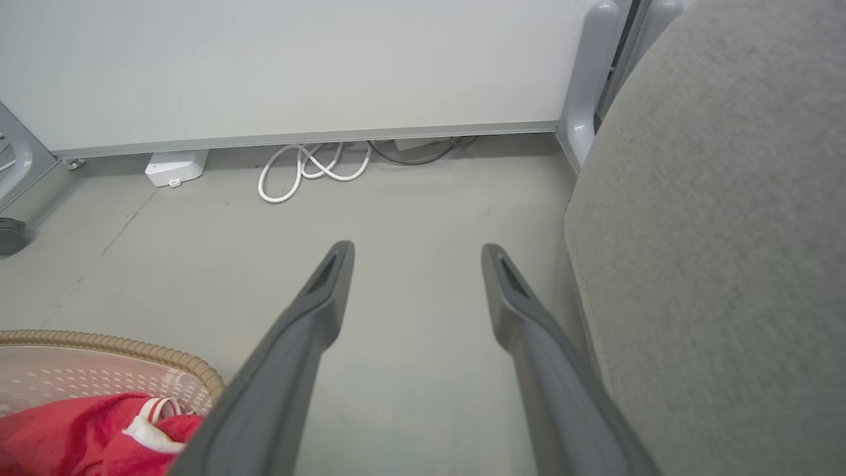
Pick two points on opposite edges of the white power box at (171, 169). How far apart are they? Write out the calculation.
Real span ≈ 10.2 cm
Edges: (145, 171), (203, 167)
Span in pixels = √((203 − 145)² + (171 − 167)²) = 58 px
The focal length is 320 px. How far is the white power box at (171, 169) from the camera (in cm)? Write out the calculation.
Distance from the camera = focal length × real span / span in pixels = 320 × 10.2 / 58 = 56.3 cm
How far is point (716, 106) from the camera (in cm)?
13.6
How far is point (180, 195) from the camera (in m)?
0.57
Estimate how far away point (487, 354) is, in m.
0.36
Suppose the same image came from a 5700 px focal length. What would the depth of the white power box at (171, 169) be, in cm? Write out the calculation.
Distance from the camera = focal length × real span / span in pixels = 5700 × 10.2 / 58 = 1002.4 cm
